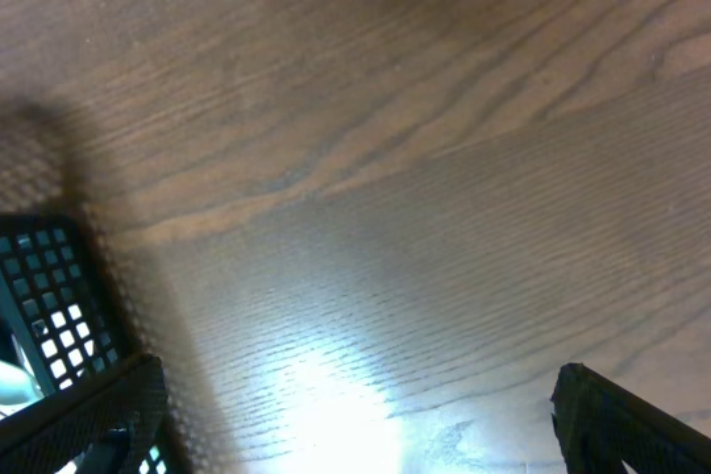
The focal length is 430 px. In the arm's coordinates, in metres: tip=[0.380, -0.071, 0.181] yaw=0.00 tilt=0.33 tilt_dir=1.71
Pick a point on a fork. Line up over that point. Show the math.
Fork: at (4, 387)
Going straight down, the gripper lands at: (370, 257)
Offset right in the picture ≈ -0.245 m
Offset up in the picture ≈ -0.089 m
Picture right, in the arm's axes = (cos(yaw), sin(yaw)) = (cos(0.00), sin(0.00)) = (1.000, 0.000)
Picture up, in the arm's axes = (-sin(yaw), cos(yaw)) = (0.000, 1.000)
Move = offset right × picture right + offset up × picture up = -0.245 × (1.000, 0.000) + (-0.089) × (0.000, 1.000) = (-0.245, -0.089) m
Target = tip + move = (0.380, -0.071) + (-0.245, -0.089) = (0.135, -0.160) m
Length of the move = √((-0.245)² + (-0.089)²) = 0.261 m
Lined up already (within 0.02 m)? 0.261 ≥ 0.02, so no
